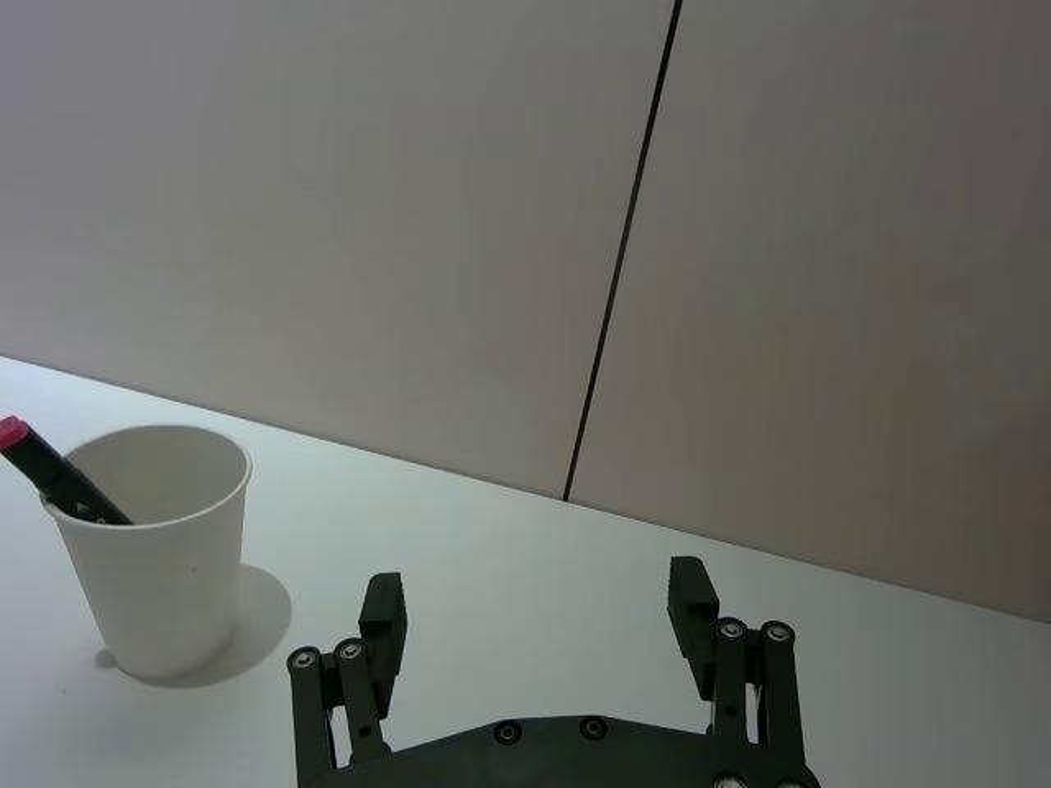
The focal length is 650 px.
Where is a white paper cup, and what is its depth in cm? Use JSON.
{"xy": [158, 575], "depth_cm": 29.4}
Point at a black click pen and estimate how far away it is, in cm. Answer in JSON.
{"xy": [56, 476], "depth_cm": 27.8}
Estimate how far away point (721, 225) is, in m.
0.406
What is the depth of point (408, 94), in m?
0.414
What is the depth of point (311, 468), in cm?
51.6
